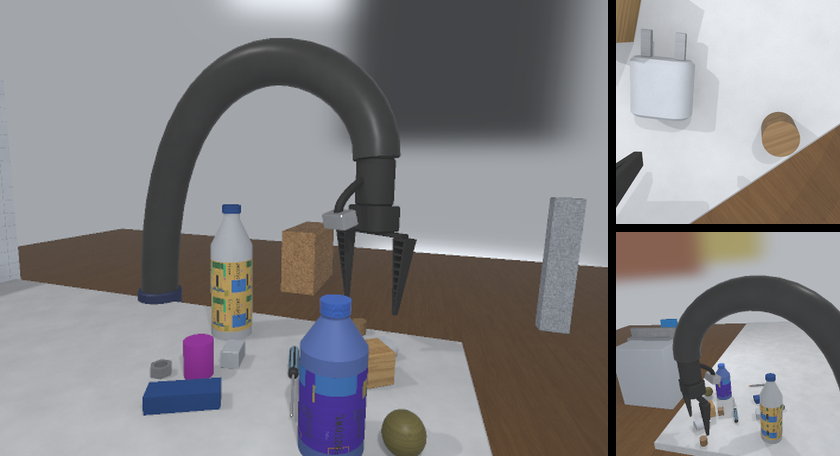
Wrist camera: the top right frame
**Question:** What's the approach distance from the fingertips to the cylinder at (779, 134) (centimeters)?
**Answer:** ~3.5 centimeters

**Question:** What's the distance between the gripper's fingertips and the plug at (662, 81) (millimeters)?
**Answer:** ~71 millimeters

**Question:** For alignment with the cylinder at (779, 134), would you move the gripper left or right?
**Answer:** Right

